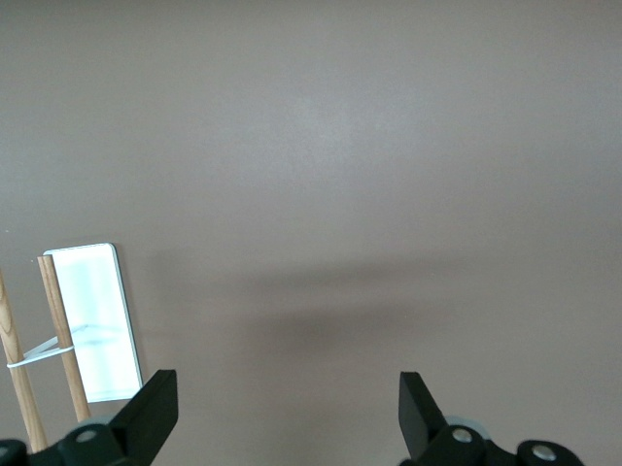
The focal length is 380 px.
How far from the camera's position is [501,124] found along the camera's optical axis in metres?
0.497

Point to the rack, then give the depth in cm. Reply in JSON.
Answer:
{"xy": [64, 329], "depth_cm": 49.6}

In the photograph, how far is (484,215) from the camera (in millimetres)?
515

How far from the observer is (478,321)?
1.758 feet

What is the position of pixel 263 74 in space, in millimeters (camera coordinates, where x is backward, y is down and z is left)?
(-503, -219, 67)

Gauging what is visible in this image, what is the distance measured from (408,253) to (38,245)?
0.541 metres

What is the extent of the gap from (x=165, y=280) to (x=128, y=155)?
0.184 m

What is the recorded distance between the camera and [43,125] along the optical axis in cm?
52.7

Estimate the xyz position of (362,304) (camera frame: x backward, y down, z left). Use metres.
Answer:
(-0.540, 0.096, -0.070)

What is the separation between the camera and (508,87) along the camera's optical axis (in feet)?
1.608

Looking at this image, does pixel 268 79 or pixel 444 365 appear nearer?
pixel 268 79

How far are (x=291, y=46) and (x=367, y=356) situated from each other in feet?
1.463

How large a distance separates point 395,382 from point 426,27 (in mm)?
494

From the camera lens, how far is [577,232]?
51.1 cm

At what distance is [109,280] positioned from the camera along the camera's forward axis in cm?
55.0

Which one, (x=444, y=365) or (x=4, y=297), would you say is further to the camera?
(x=444, y=365)

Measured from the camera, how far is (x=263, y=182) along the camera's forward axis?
1.716 feet

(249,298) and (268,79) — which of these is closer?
(268,79)
